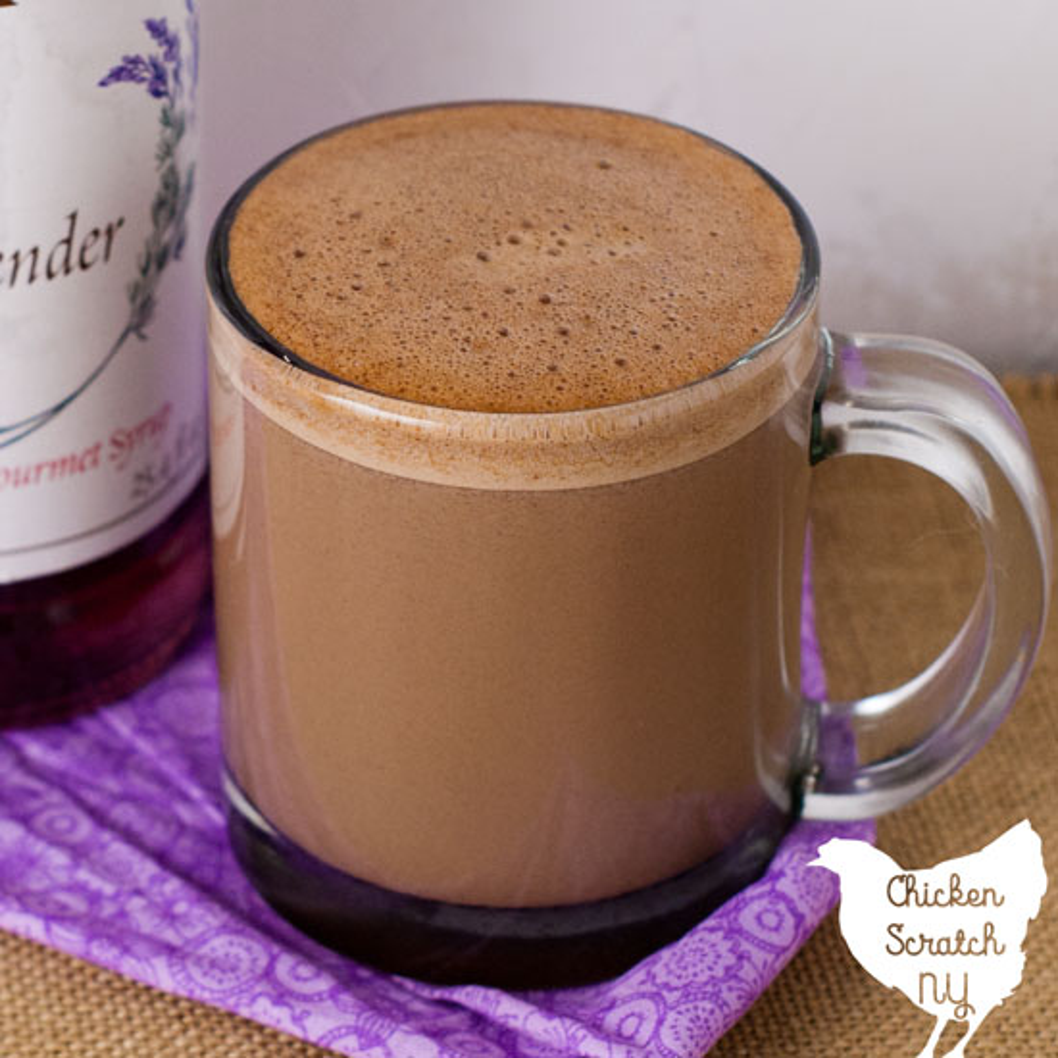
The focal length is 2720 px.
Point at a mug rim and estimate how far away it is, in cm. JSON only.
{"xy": [351, 387], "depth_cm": 34.8}
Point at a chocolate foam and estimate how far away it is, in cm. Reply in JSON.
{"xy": [464, 381], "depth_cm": 34.9}
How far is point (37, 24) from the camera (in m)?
0.386
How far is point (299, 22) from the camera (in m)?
0.487
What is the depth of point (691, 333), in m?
0.359
